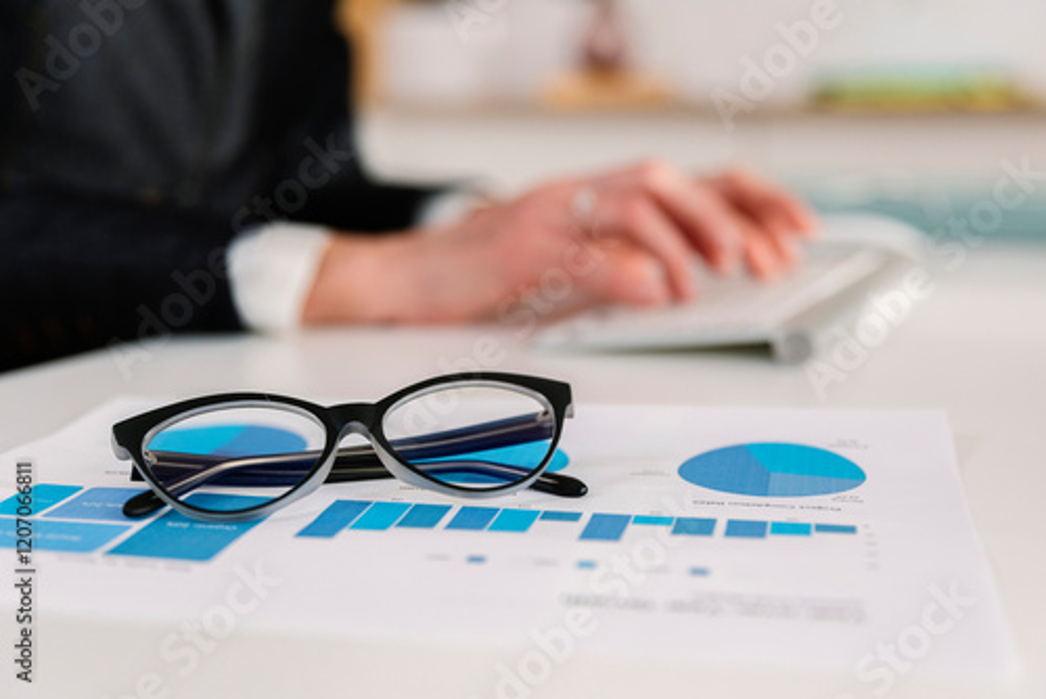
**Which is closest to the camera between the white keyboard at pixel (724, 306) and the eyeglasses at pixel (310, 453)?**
Going with the eyeglasses.

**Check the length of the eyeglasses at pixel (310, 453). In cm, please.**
It's 13.4 centimetres long.

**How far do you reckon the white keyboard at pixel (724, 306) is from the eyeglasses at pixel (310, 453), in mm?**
roughly 326 millimetres

